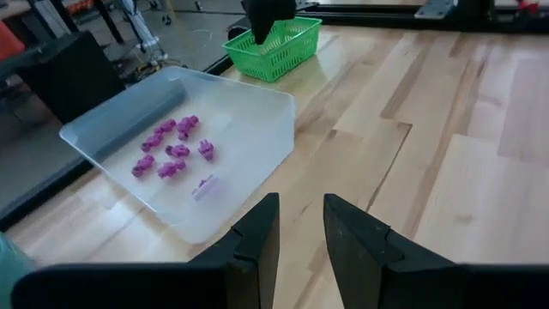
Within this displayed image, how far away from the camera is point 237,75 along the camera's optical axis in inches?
20.44

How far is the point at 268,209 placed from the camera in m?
0.089

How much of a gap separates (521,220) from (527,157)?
0.081 meters

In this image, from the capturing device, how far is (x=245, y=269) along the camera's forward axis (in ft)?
0.150

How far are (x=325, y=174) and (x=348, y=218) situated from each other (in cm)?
22.6

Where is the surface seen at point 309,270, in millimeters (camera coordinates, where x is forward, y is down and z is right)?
(233, 95, 27)

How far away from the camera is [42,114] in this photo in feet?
8.433

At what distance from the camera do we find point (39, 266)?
0.287 m

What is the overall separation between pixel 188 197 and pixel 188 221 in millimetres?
83

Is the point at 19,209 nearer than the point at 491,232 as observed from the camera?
No

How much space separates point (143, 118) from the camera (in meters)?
0.431

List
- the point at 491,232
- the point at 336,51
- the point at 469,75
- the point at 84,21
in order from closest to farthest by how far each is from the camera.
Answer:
the point at 491,232
the point at 469,75
the point at 336,51
the point at 84,21

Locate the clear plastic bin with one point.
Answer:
(249, 102)

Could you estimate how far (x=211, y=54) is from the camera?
2.844m

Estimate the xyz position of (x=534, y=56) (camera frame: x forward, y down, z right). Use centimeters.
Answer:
(39.0, -14.3, 36.5)

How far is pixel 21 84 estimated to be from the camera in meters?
2.793

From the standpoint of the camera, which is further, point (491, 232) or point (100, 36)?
point (100, 36)

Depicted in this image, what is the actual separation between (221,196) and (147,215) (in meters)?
0.110
